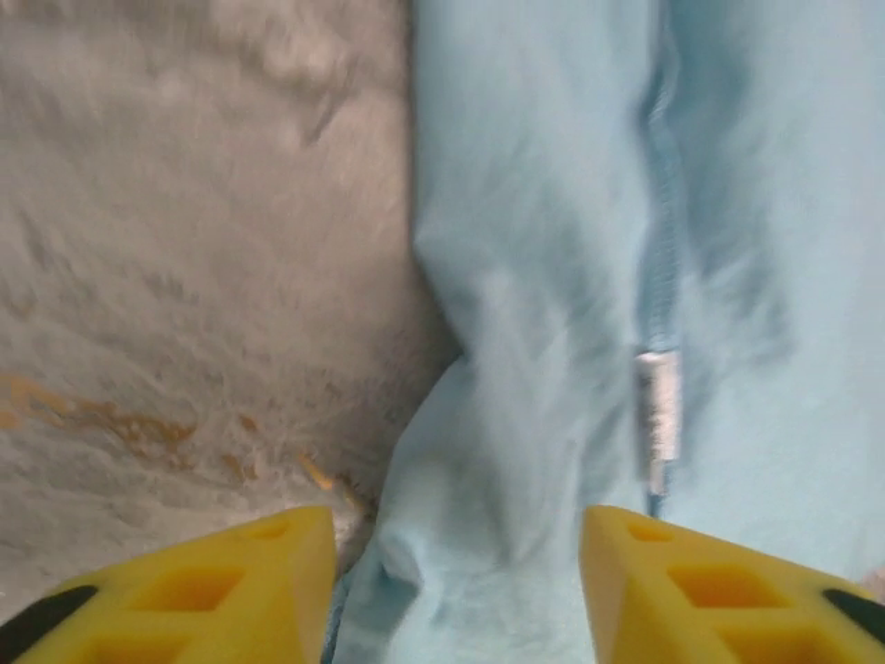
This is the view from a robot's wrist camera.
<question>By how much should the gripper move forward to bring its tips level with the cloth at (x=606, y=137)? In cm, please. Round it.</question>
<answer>~8 centimetres.</answer>
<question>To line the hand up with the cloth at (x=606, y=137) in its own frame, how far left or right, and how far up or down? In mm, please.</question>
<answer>38 millimetres to the right; 57 millimetres up.</answer>
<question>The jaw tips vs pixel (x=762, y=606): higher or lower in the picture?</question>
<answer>Higher.</answer>
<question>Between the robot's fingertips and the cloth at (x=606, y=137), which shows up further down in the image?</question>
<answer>The robot's fingertips.</answer>
